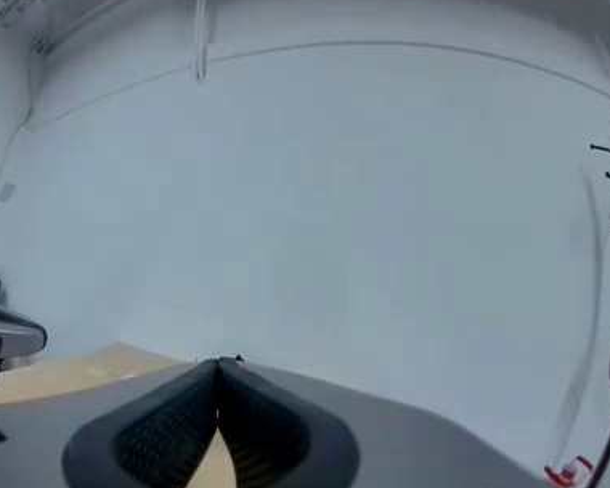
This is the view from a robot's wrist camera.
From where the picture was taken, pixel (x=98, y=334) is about 32.4 inches away.
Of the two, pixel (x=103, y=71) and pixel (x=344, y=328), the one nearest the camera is pixel (x=344, y=328).
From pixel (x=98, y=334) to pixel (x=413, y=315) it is 51.7 inches.
